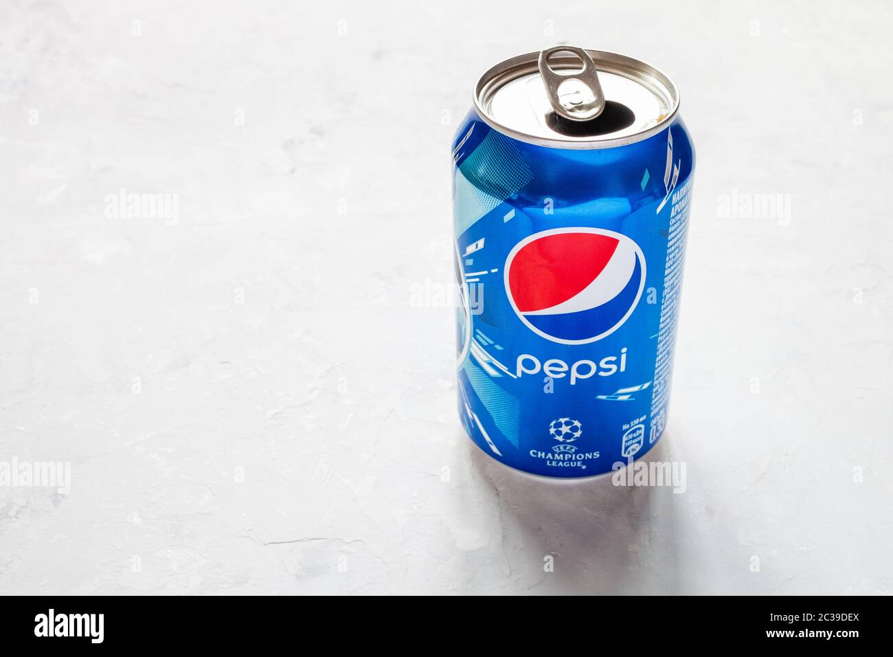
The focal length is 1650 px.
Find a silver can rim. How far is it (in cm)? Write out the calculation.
Location: (598, 57)
Opposite edges: (473, 95), (679, 98)
Span in pixels = sqrt((679 - 473)^2 + (98 - 95)^2) = 206 px
Real span: about 5.6 cm
Depth = focal length * real span / span in pixels = 1650 * 5.6 / 206 = 44.9 cm
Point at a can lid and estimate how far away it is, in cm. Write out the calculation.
Location: (576, 97)
Opposite edges: (474, 95), (678, 101)
Span in pixels = sqrt((678 - 474)^2 + (101 - 95)^2) = 204 px
Real span: about 5.5 cm
Depth = focal length * real span / span in pixels = 1650 * 5.5 / 204 = 44.5 cm
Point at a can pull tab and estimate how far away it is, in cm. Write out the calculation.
Location: (577, 97)
Opposite edges: (549, 48), (592, 118)
Span in pixels = sqrt((592 - 549)^2 + (118 - 48)^2) = 82 px
Real span: about 2.2 cm
Depth = focal length * real span / span in pixels = 1650 * 2.2 / 82 = 44.3 cm
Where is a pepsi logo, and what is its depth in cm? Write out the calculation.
Location: (575, 282)
Opposite edges: (505, 288), (643, 276)
Span in pixels = sqrt((643 - 505)^2 + (288 - 276)^2) = 139 px
Real span: about 3.7 cm
Depth = focal length * real span / span in pixels = 1650 * 3.7 / 139 = 43.9 cm
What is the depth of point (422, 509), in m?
0.487
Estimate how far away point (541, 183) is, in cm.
42.7
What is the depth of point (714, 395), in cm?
52.2
